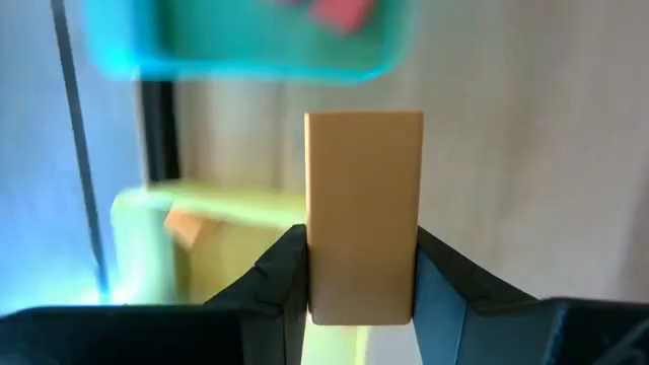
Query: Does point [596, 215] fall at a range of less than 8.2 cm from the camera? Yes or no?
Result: No.
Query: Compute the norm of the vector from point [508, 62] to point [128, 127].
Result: Roughly 0.311 m.
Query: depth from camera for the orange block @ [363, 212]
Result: The camera is 0.084 m from the orange block @ [363, 212].
